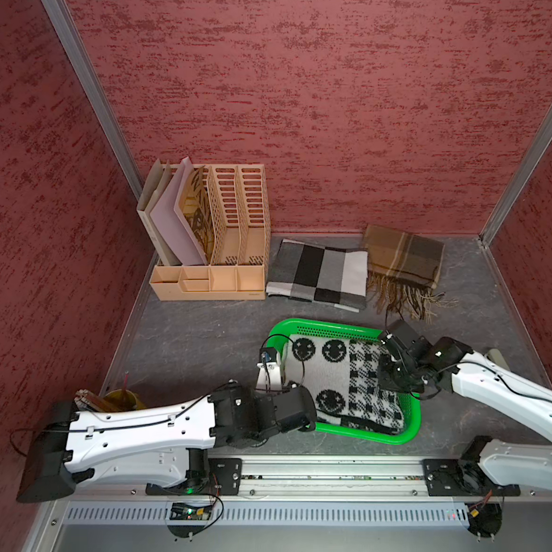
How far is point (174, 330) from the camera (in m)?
0.989
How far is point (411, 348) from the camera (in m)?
0.633
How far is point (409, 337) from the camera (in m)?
0.641
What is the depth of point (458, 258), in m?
1.174
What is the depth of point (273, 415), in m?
0.543
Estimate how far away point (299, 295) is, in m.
1.038
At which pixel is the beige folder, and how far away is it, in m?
(166, 257), 0.993 m
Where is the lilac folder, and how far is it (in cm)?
(179, 240), 100.4 cm
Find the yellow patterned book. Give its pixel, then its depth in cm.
(195, 209), 101.1 cm
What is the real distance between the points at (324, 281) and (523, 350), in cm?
60.7
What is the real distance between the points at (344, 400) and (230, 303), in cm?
46.5
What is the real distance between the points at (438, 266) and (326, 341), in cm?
47.8
